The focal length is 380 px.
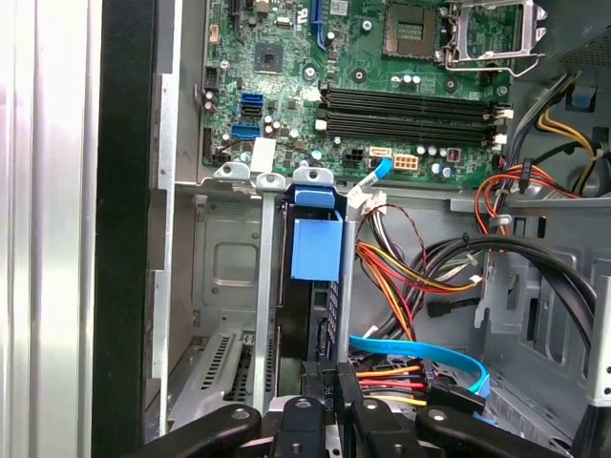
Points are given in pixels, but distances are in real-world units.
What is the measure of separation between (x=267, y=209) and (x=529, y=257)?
7.24 inches

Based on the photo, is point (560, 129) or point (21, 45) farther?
point (21, 45)

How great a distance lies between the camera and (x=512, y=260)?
272 mm

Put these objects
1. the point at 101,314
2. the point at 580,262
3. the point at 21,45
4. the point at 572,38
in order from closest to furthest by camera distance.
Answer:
1. the point at 101,314
2. the point at 580,262
3. the point at 572,38
4. the point at 21,45

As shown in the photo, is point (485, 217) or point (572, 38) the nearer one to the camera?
point (572, 38)

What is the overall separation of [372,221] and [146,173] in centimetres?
19.6

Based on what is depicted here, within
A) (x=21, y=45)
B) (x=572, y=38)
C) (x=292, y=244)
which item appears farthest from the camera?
(x=21, y=45)

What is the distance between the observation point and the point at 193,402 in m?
0.194

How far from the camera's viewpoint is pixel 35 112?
0.985ft

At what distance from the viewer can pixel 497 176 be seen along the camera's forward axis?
0.285 metres

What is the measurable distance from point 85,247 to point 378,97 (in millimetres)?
268

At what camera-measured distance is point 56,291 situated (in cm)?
31.1

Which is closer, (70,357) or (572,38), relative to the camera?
(572,38)

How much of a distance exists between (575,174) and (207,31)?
1.083 feet

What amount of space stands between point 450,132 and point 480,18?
9.6cm

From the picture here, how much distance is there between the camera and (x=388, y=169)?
0.257 metres

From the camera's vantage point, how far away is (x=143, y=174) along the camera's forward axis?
0.140 metres

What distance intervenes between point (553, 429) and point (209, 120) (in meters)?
0.311

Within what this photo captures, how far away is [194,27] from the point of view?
10.45 inches

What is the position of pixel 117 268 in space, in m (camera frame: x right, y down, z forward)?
(-0.071, 0.013, 0.142)

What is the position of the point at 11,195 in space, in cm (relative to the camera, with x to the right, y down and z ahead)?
(-23.9, -3.2, 30.3)

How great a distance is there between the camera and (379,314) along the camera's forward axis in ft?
1.069

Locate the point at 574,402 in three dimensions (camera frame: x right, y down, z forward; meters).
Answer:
(0.161, 0.101, 0.224)
